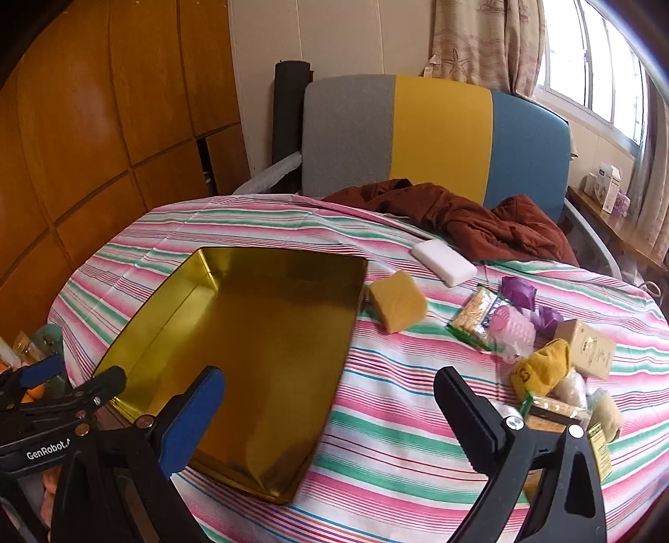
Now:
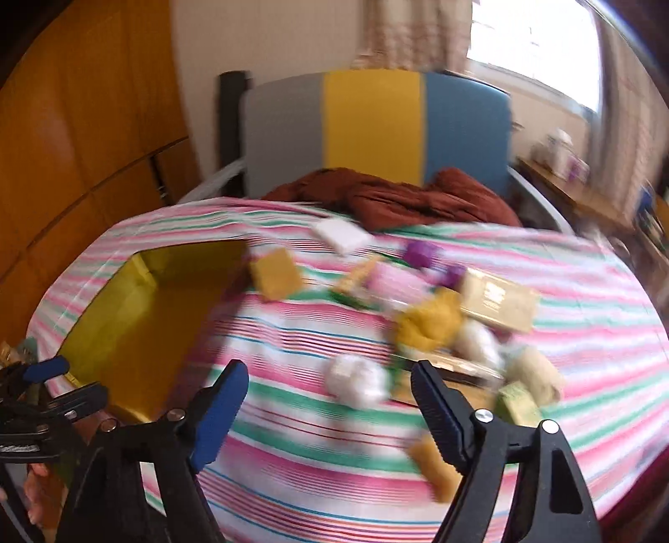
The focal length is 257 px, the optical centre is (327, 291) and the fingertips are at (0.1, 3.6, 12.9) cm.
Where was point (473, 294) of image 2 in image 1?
[573, 342]
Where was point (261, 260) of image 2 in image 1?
[377, 283]
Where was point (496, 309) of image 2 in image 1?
[587, 357]
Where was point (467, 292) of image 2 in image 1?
[569, 339]
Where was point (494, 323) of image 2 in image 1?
[584, 369]
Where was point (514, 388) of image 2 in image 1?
[595, 428]
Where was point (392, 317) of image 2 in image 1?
[512, 360]
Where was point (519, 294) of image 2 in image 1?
[603, 343]
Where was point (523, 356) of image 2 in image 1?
[601, 400]
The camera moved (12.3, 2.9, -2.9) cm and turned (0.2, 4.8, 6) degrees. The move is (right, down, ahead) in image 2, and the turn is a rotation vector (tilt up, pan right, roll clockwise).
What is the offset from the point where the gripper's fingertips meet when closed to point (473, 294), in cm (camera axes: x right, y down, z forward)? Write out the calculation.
Same point in image 1: (573, 342)
Lens distortion: too large to triangulate
Depth ~ 24.2 cm
Right of the camera ~ 15.4 cm
Down from the camera ~ 0.3 cm
From the fingertips = (right, down, depth) - fingertips = (15.4, 0.3, 24.2) - (0.1, 3.6, 12.9) = (15.3, -3.3, 11.3) cm
Between the fingers? no
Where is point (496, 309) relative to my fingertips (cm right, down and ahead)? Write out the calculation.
Same point in image 1: (587, 357)
Lens distortion: too large to triangulate
Depth ~ 23.3 cm
Right of the camera ~ 18.1 cm
Down from the camera ~ 1.9 cm
From the fingertips = (right, down, depth) - fingertips = (18.1, 1.9, 23.3) - (0.1, 3.6, 12.9) = (18.0, -1.7, 10.4) cm
Between the fingers? no
